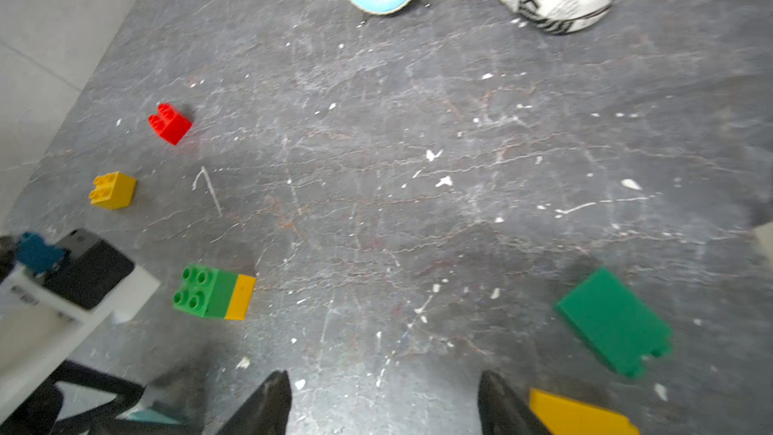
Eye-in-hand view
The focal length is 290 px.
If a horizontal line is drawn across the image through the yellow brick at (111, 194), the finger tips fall below it.
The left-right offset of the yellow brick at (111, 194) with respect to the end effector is 30 centimetres to the left.
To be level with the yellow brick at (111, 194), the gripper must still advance 22 centimetres.
